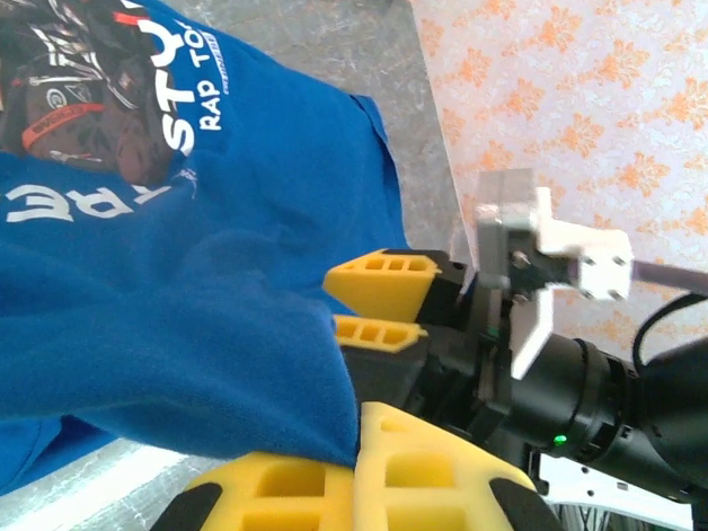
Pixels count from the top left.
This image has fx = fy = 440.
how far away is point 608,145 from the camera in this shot 23.1 inches.
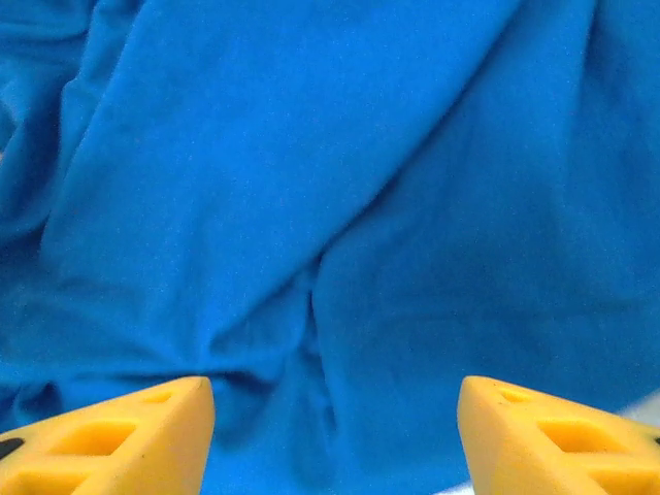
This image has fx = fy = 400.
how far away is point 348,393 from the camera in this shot 5.7 inches.
